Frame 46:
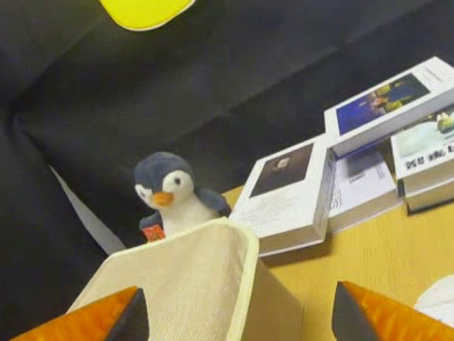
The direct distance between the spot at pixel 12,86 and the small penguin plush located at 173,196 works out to 78 centimeters.
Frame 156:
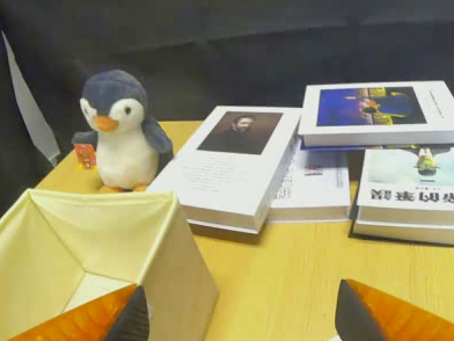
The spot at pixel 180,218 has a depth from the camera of 33 centimeters.
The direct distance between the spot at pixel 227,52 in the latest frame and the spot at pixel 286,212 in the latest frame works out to 47 centimeters.
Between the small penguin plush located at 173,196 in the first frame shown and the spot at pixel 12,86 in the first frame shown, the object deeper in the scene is the spot at pixel 12,86 in the first frame shown.
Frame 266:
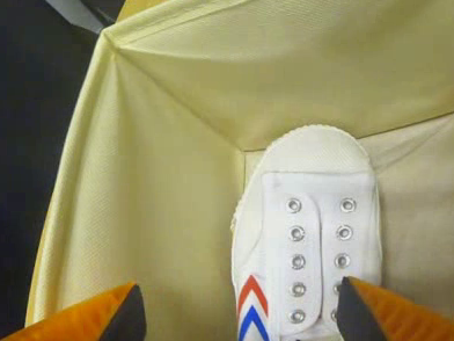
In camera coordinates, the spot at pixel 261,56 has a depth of 17 centimeters.
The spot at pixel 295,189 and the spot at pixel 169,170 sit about 7 centimeters from each other.
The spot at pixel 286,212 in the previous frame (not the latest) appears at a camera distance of 50 centimeters.
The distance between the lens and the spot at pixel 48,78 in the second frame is 97 centimeters.
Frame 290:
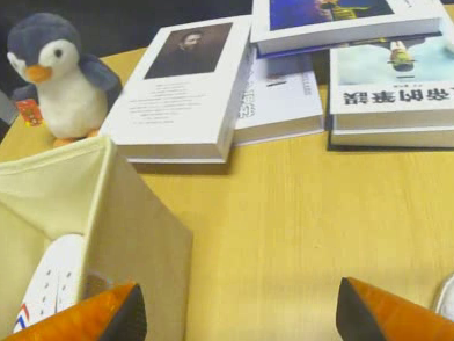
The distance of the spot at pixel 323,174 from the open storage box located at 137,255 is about 23 centimeters.
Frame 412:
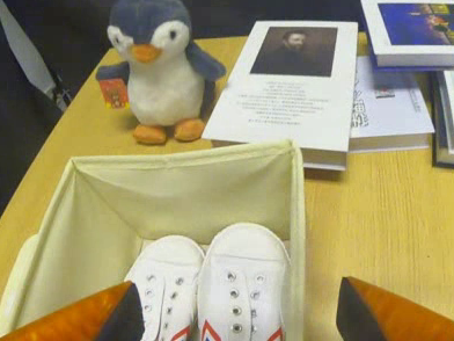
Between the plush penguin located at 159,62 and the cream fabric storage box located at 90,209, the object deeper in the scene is the plush penguin.
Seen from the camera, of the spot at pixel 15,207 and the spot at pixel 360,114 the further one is the spot at pixel 15,207.
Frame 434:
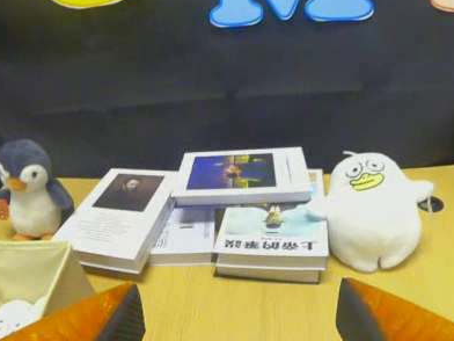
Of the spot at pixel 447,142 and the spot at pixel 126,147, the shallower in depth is the spot at pixel 447,142.
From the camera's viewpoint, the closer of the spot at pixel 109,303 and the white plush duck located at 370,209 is the spot at pixel 109,303.
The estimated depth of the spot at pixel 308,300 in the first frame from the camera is 44 centimeters.
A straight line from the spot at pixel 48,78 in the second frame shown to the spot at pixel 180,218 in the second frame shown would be 86 centimeters long.
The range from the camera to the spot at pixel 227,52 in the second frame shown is 80 centimeters.
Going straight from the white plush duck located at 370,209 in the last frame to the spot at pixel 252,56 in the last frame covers 49 centimeters.
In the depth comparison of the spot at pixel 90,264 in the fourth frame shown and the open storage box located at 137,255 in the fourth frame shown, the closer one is the spot at pixel 90,264 in the fourth frame shown.
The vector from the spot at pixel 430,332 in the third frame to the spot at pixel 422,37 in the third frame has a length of 14 centimeters.
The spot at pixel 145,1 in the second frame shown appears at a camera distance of 76 centimeters.
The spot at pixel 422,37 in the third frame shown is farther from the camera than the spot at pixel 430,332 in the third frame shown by 6 centimeters.
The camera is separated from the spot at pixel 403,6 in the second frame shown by 62 centimeters.
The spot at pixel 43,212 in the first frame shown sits 103 centimeters from the camera.
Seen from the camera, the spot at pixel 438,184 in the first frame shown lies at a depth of 41 centimeters.
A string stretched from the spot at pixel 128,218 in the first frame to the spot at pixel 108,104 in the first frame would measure 44 centimeters.
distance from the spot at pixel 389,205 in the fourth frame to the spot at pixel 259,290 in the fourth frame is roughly 16 centimeters
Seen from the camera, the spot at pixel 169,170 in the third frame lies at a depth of 20 centimeters.
